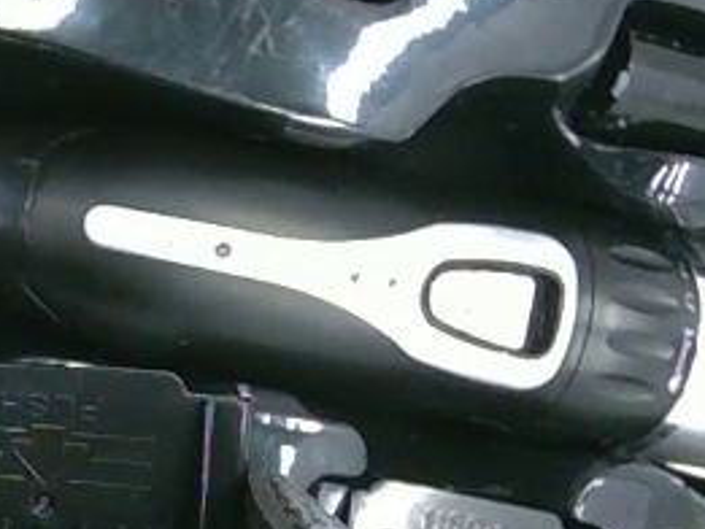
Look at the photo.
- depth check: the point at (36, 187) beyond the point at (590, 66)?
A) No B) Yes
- A) No
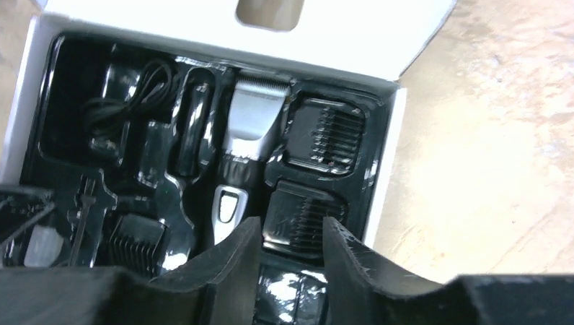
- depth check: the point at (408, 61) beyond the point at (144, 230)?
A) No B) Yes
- A) No
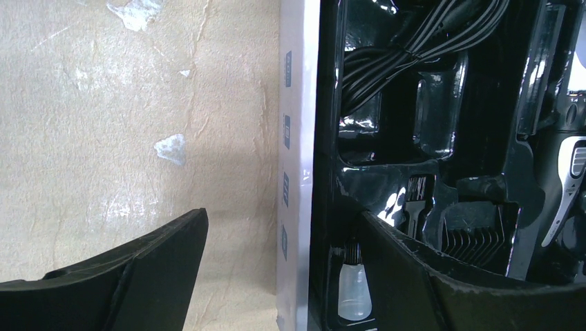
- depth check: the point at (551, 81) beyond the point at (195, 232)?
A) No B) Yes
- B) Yes
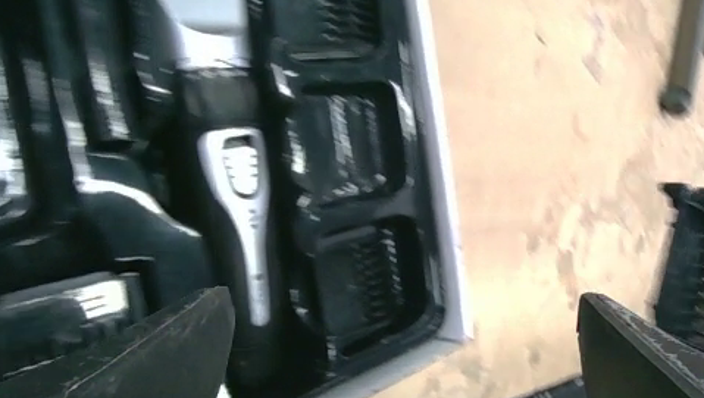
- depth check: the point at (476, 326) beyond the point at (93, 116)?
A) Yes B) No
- A) Yes
